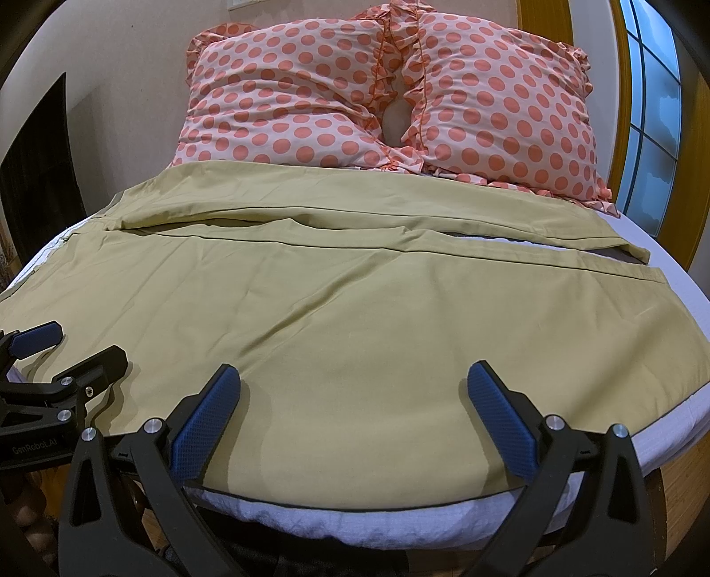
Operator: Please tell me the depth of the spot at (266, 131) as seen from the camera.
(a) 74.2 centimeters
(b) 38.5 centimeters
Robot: b
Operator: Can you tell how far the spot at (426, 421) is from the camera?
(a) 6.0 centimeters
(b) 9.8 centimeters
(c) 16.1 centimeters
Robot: b
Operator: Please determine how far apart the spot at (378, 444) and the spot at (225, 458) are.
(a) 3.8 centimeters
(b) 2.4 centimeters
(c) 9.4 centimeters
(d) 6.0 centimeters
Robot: d
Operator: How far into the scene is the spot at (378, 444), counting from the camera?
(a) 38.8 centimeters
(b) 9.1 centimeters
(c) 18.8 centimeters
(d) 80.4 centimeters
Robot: b
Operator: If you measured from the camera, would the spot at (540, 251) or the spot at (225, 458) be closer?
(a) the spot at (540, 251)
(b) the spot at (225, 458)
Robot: b
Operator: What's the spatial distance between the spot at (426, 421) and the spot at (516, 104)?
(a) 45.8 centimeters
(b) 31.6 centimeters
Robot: a
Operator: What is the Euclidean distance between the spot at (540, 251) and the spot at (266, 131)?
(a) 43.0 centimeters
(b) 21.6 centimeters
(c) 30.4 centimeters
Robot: a
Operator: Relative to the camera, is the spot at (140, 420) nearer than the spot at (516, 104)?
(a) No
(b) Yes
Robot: b
